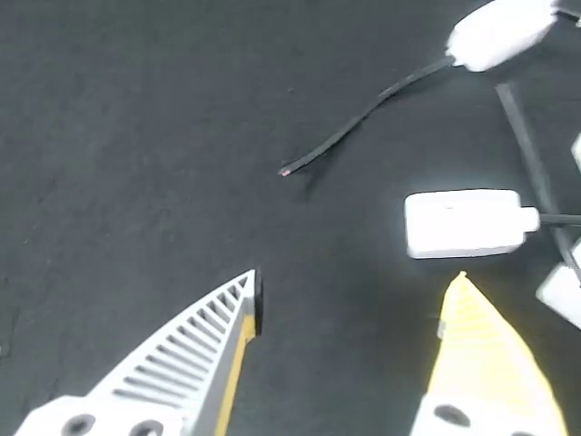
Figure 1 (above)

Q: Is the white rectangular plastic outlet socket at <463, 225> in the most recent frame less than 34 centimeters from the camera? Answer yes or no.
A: yes
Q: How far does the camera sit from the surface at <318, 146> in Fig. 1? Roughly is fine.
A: Close to 22 centimeters.
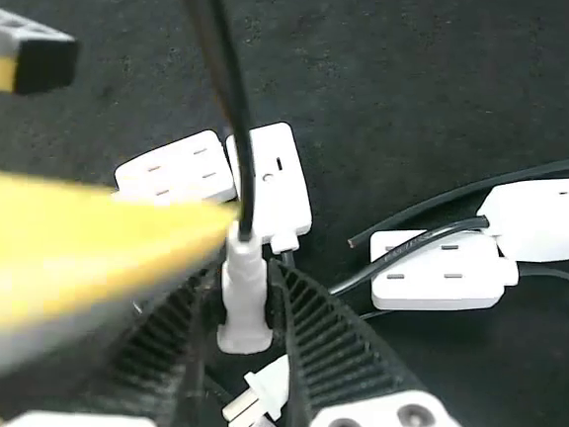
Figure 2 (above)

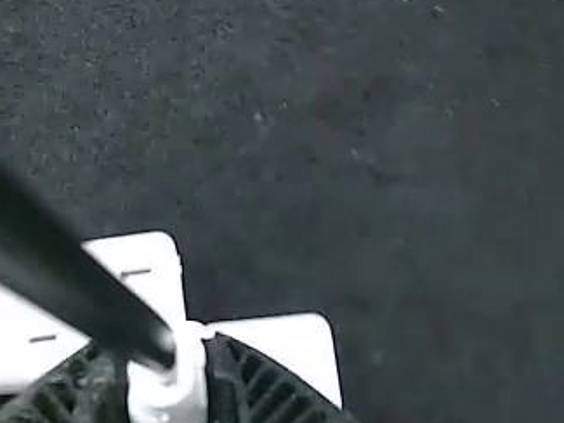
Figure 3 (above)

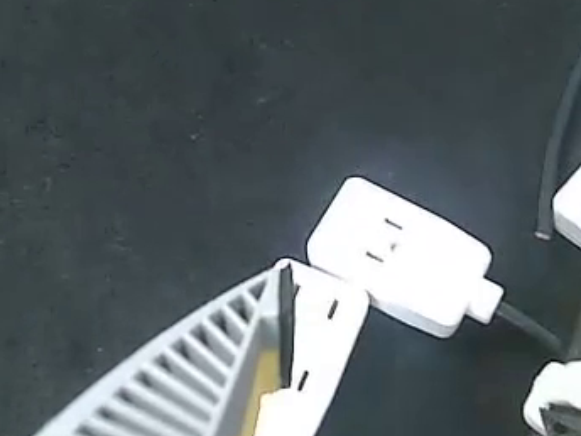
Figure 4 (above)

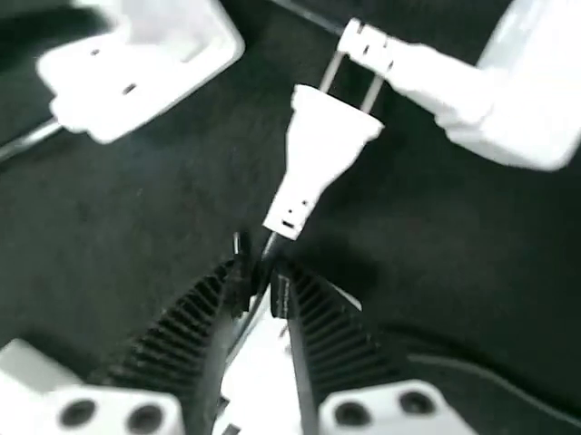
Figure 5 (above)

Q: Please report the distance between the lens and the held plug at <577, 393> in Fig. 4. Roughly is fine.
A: The held plug at <577, 393> in Fig. 4 sits about 17 centimeters away.
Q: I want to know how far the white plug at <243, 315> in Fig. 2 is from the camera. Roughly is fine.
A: 13 centimeters.
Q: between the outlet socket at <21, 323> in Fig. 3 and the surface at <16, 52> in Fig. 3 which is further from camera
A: The surface at <16, 52> in Fig. 3 is farther.
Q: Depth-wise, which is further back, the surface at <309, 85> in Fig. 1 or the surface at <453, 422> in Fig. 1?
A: The surface at <309, 85> in Fig. 1 is further.
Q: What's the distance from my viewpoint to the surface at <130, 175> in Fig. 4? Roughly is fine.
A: 25 centimeters.
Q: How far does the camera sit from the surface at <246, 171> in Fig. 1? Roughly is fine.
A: Around 22 centimeters.
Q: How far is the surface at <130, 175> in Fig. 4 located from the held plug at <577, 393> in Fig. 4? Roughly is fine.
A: Straight line: 15 centimeters.
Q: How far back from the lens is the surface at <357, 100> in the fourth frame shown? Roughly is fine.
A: That's 26 centimeters.
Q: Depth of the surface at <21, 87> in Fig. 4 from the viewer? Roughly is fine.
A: Close to 27 centimeters.
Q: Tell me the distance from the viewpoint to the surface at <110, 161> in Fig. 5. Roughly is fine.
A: It's about 13 centimeters away.
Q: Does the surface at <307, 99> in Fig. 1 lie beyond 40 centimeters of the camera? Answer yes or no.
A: no
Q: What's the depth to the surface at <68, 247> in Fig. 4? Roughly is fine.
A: That's 24 centimeters.
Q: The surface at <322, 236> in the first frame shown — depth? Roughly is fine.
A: I'd say 21 centimeters.
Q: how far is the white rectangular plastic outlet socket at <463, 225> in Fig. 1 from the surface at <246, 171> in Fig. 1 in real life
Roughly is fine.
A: Roughly 11 centimeters.
